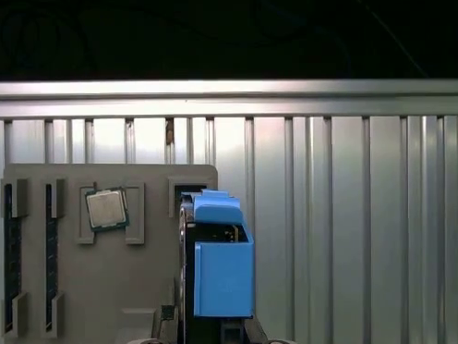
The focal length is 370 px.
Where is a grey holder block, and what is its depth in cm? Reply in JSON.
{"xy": [18, 330], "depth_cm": 33.3}
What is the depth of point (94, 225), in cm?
34.3
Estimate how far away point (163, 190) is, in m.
0.355
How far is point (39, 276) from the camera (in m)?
0.349
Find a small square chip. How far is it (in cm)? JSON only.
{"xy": [107, 203], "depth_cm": 34.2}
